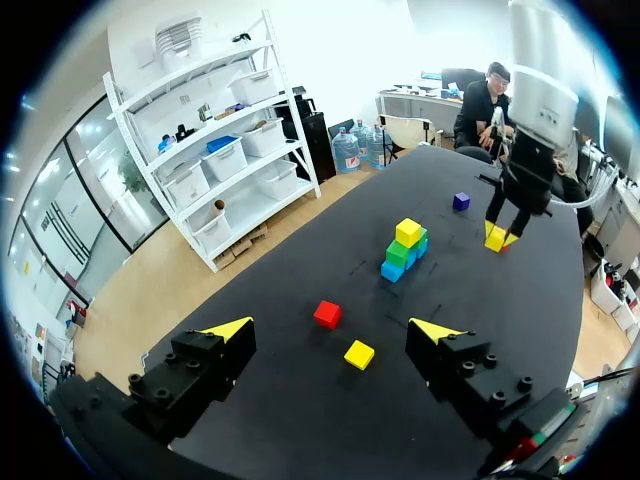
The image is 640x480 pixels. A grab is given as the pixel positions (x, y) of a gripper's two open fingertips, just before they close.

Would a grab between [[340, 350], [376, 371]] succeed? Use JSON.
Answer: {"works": true}

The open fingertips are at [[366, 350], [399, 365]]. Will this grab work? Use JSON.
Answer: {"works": false, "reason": "finger_hits_object"}

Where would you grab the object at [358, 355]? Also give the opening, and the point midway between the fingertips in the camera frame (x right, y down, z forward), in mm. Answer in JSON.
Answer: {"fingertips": [[345, 349], [376, 366]], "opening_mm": 53, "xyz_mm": [44, 162, 267]}

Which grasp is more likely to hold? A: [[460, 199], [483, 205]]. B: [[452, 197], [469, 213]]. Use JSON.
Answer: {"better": "B", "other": "finger_hits_object"}

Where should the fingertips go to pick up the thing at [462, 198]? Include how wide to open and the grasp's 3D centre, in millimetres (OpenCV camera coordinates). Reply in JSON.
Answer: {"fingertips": [[449, 202], [472, 208]], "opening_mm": 63, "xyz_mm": [322, -96, 438]}

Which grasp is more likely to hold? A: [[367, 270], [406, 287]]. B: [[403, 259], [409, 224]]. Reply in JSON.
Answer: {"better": "B", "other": "misses"}

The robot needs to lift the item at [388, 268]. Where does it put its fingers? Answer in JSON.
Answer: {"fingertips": [[380, 261], [403, 273]]}

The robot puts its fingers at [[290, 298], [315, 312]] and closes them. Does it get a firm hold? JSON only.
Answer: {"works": false, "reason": "misses"}

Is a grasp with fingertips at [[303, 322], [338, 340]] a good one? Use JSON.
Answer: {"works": false, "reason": "slips"}

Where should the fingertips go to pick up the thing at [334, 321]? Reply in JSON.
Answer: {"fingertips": [[311, 310], [345, 327]]}

